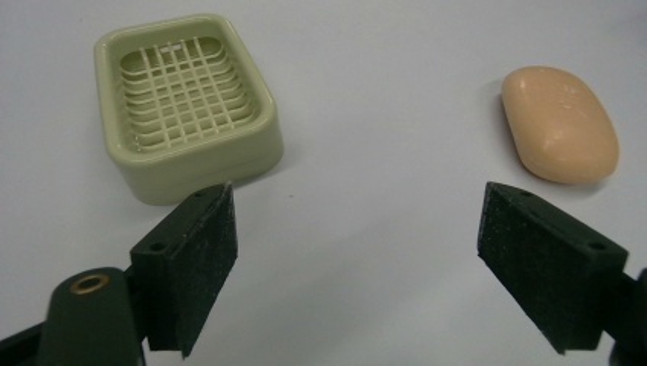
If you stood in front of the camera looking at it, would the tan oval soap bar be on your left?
yes

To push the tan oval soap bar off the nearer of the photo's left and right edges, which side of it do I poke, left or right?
left

